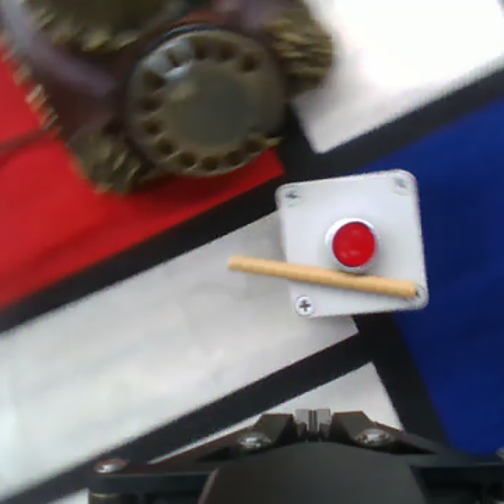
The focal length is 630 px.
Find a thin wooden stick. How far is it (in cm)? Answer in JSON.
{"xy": [394, 287], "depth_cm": 33.6}
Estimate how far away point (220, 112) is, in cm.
34.2
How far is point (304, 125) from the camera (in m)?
0.423
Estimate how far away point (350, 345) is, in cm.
42.1
